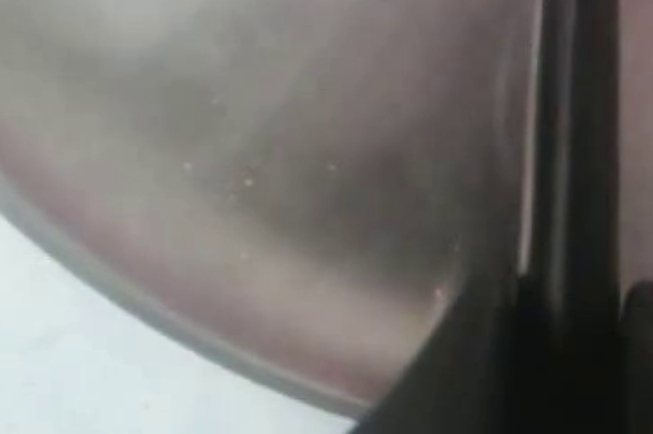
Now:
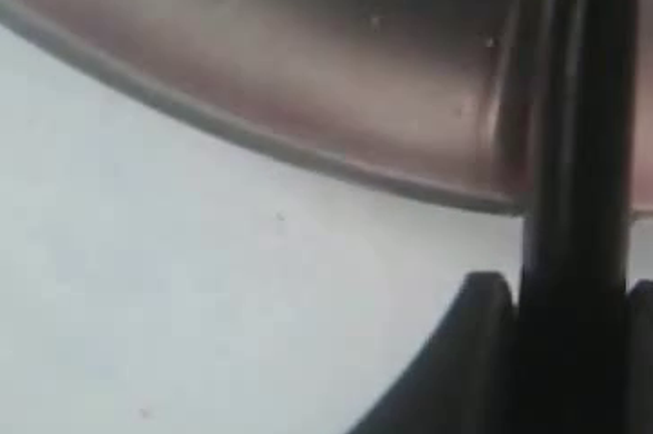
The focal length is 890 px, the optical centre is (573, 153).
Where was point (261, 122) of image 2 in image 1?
[344, 387]
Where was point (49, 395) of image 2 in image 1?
out of view
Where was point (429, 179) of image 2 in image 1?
hidden
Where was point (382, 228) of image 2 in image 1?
out of view
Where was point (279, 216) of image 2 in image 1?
out of view
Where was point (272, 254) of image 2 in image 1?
out of view
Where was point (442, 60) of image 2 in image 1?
hidden
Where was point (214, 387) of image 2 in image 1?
out of view
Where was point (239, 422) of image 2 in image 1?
out of view
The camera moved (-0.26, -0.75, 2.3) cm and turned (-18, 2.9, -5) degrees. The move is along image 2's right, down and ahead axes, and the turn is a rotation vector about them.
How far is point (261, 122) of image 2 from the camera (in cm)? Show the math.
Match in image 1: (344, 387)
Lens distortion: small
Without the rotation = (344, 387) rotated by (18, -2.9, 5) degrees = (295, 81)
Parallax in y = 81 - 122 = -41 px
Pixels from centre = 81 - 153 = -72 px
Depth = (focal length × move down - pixels from centre × move ahead) / parallax = (890 × (-0.75) - (-72) × 2.3) / (-41) = (-667.5 - (-165.6)) / (-41) = -501.9 / (-41) = 12.2 cm
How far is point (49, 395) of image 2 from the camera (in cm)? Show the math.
Match in image 1: out of view, so can't triangulate
Depth ≈ 15.7 cm
